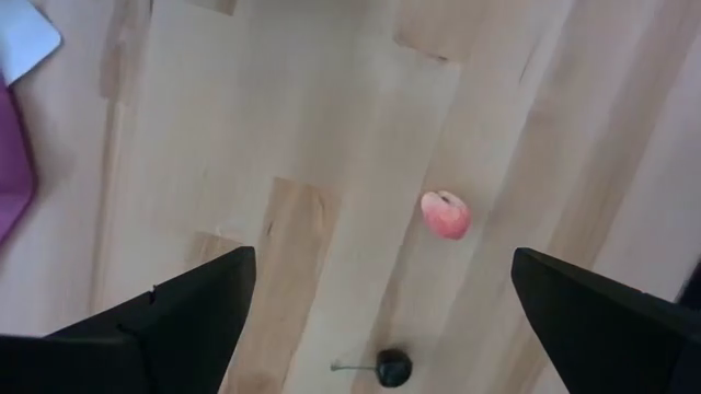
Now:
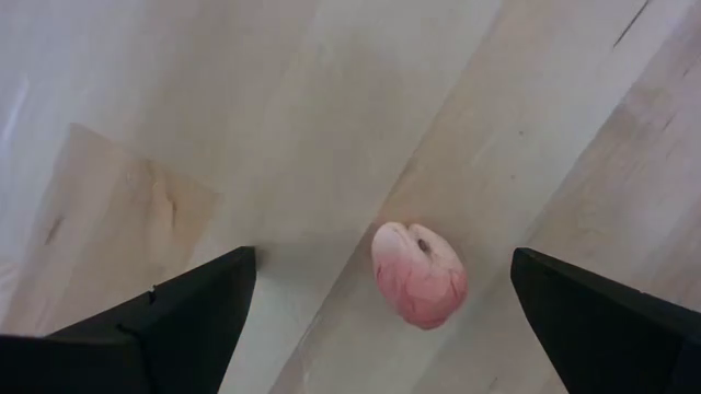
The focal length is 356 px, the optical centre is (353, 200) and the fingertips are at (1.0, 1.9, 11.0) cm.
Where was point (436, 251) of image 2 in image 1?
[451, 200]
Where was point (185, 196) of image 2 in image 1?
[327, 200]
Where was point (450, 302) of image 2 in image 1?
[463, 221]
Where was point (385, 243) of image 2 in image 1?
[427, 203]
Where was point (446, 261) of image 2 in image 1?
[457, 203]
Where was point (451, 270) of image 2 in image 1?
[460, 207]
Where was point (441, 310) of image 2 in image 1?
[460, 226]
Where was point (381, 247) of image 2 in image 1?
[426, 205]
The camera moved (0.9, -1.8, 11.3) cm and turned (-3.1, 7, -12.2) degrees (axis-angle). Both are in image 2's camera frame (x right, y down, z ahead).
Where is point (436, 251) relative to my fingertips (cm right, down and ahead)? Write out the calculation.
In image 1: (451, 200)
Lens distortion: small
Without the rotation = (451, 200) rotated by (3.1, -7, 12.2) degrees = (406, 197)
Shift in y = 197 - 251 = -54 px
Pixels from centre = 197 - 200 = -3 px
Depth = (focal length · move down - pixels from centre · move ahead) / shift = (356 · (-1.8) - (-3) · 11.3) / (-54) = (-640.8 - (-33.9)) / (-54) = -606.9 / (-54) = 11.2 cm
Right of the camera = (x - centre x) · depth / focal length = (436 - 353) · 11.2 / 356 = 2.6 cm
Down from the camera = (y - centre y) · depth / focal length = (251 - 200) · 11.2 / 356 = 1.6 cm
Offset = (right, down, depth) - fingertips = (2.6, 1.6, 11.2) - (1.0, 1.9, 11.0) = (1.6, -0.3, 0.2) cm
Would closing now pinch that exact spot? yes
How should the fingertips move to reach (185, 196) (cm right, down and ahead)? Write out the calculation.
In image 1: (327, 200)
Lens distortion: small
Without the rotation = (327, 200) rotated by (3.1, -7, 12.2) degrees = (286, 170)
Shift in x = 286 - 185 = 101 px
Pixels from centre = 286 - 353 = -67 px
Depth = (focal length · move right - pixels from centre · move ahead) / shift = (356 · 0.9 - (-67) · 11.3) / 101 = (320.4 - (-757.1)) / 101 = 1077.5 / 101 = 10.7 cm
Right of the camera = (x - centre x) · depth / focal length = (185 - 353) · 10.7 / 356 = -5.0 cm
Down from the camera = (y - centre y) · depth / focal length = (196 - 200) · 10.7 / 356 = -0.1 cm
Offset = (right, down, depth) - fingertips = (-5.0, -0.1, 10.7) - (1.0, 1.9, 11.0) = (-6.0, -2.0, -0.3) cm
Would closing now pinch that exact spot? no
